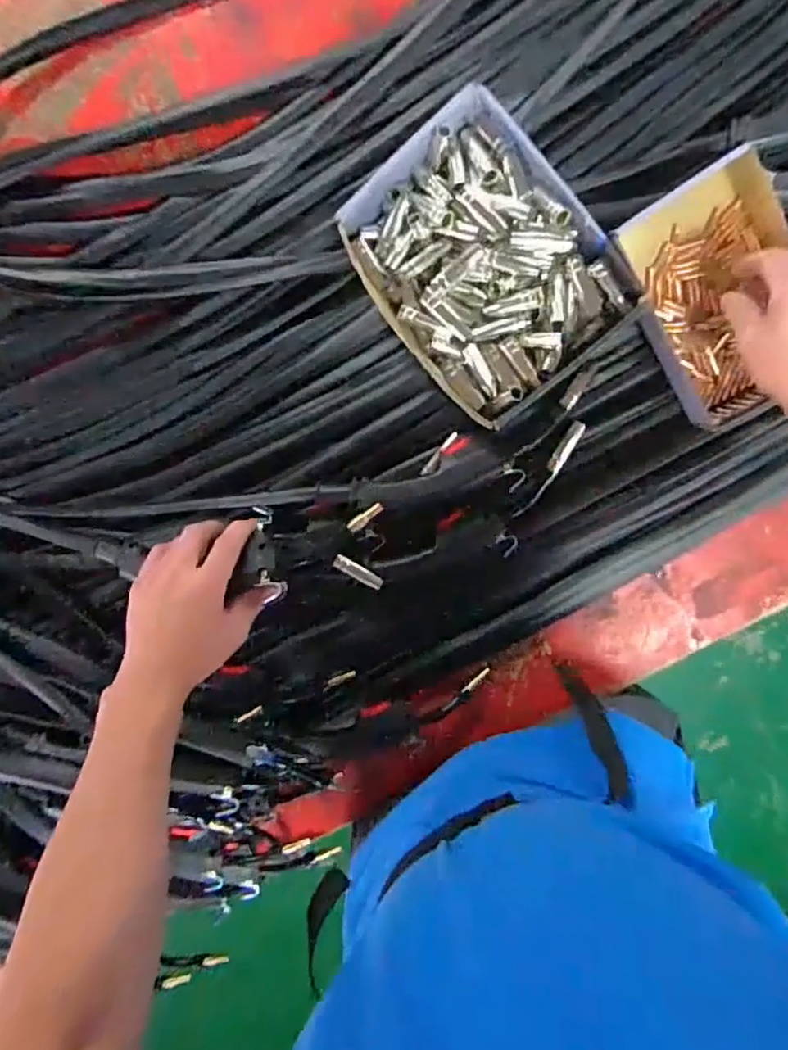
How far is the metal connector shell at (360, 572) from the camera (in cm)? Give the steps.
Edge pixels: (333, 559), (381, 587)
Physical size ~ 5.6 cm
Size in the image = sqrt((381 - 333)**2 + (587 - 559)**2) = 56 px
Focal length ~ 620 px
Distance = focal length * physical size / size in the image = 620 * 5.6 / 56 = 62.0 cm
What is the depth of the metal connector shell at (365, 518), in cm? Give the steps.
Edge pixels: (349, 530), (382, 505)
Physical size ~ 3.5 cm
Size in the image = sqrt((382 - 349)**2 + (530 - 505)**2) = 41 px
Distance = focal length * physical size / size in the image = 620 * 3.5 / 41 = 52.9 cm
